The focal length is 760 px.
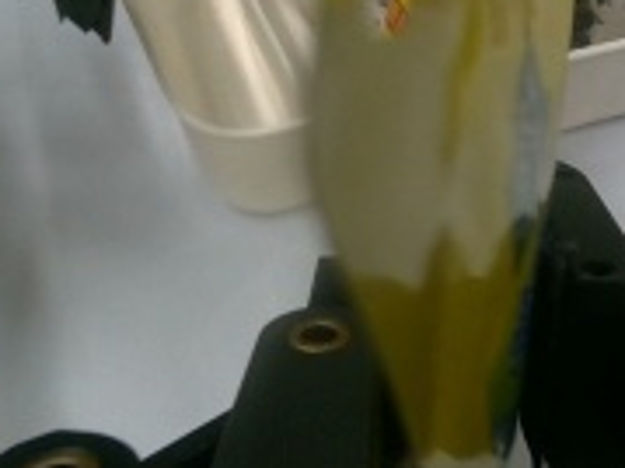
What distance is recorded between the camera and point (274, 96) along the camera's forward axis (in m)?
0.28

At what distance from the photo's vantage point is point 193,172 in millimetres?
269

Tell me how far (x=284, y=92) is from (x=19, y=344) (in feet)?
0.40

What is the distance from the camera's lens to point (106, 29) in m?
0.18

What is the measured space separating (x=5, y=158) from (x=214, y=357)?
11.3 centimetres

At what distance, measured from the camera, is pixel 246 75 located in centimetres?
28.8

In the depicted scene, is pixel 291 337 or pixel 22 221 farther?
pixel 22 221

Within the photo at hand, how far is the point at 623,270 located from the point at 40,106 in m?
0.26

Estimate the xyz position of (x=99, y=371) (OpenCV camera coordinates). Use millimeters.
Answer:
(-61, 40, 230)

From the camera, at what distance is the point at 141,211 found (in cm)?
26.1

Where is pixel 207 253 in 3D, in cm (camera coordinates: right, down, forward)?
(-3.3, 0.6, 25.0)

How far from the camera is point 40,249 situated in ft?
0.84

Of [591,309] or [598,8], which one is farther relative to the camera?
[598,8]

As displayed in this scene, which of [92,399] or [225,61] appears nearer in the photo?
[92,399]

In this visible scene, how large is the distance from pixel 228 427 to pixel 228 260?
18.5 centimetres

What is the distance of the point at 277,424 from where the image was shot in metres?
0.06

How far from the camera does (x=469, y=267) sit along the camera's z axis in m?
0.07
